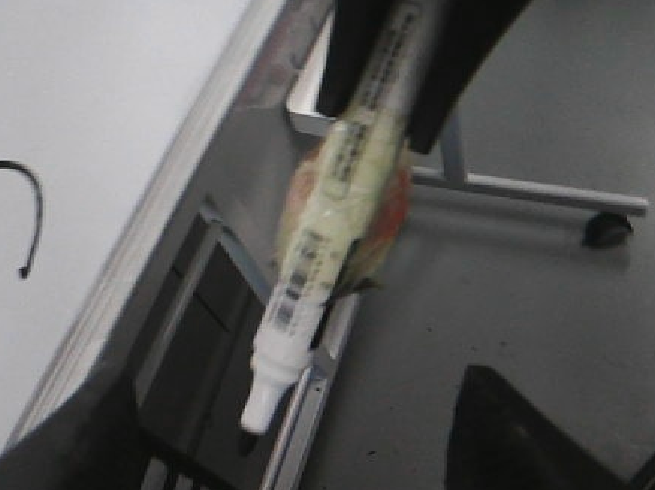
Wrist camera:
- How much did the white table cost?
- Can't tell from the photo.
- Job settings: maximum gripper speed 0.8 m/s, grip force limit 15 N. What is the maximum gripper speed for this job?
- 0.8 m/s
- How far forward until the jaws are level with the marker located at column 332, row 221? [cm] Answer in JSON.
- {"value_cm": 5.4}
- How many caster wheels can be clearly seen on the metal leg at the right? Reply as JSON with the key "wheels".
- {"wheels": 1}
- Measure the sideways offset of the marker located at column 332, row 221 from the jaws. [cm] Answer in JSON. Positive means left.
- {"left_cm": -0.9}
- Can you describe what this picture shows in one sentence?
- A white marker-like pen with printed labels is held between dark gripper fingers beside the edge of a white table, above a grey floor with a wheeled metal frame.
